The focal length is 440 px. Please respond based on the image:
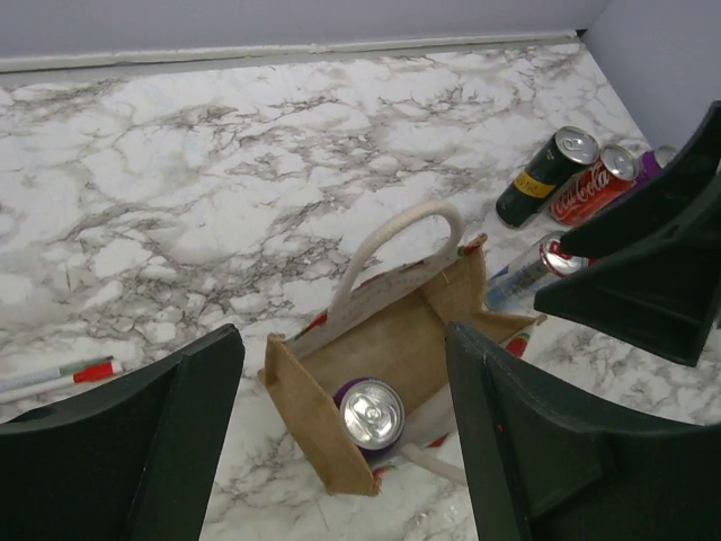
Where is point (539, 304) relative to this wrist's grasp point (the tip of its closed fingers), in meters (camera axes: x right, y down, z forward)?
(0.107, -0.002, 0.102)

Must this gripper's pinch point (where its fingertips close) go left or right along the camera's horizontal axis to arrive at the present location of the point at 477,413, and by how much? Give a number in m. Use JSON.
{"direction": "right", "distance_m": 0.035}

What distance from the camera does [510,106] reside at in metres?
0.710

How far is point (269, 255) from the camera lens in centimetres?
51.4

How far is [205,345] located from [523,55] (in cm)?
83.3

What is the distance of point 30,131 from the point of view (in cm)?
50.2

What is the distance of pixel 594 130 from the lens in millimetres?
739

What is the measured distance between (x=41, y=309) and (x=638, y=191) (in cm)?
52.5

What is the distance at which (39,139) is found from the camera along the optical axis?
501 millimetres

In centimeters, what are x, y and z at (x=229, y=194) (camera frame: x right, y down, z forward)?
(-16.3, -9.9, 53.1)

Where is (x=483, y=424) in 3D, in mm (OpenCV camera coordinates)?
(28, 35, 105)

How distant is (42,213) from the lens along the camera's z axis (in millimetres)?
470

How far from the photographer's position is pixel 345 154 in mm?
595

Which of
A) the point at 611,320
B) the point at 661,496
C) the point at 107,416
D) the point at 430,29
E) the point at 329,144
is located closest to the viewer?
the point at 661,496

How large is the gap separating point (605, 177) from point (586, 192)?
0.104ft

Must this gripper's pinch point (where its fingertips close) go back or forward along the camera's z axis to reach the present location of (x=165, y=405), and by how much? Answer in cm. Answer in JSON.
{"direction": "back", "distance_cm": 5.7}

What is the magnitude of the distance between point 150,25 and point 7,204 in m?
0.281

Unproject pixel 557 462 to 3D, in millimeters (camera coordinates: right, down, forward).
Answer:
(29, 28, 65)

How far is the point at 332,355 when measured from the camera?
0.481 m

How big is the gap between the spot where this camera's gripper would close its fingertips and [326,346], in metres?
0.340

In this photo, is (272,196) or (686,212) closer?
(686,212)

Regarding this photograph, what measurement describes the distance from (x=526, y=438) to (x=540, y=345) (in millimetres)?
517

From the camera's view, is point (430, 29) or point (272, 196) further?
point (430, 29)

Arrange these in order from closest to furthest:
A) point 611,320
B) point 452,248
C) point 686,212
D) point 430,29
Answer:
1. point 686,212
2. point 611,320
3. point 452,248
4. point 430,29

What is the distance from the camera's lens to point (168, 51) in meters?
0.590

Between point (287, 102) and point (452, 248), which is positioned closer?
point (452, 248)

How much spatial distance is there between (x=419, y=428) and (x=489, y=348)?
0.306 metres
